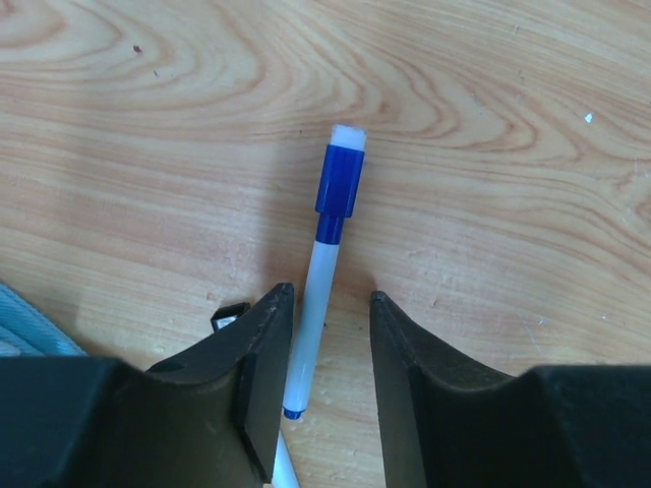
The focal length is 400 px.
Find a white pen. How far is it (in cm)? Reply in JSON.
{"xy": [344, 153], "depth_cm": 13.0}
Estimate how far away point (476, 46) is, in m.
0.137
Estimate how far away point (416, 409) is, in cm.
6.7
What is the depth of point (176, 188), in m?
0.144
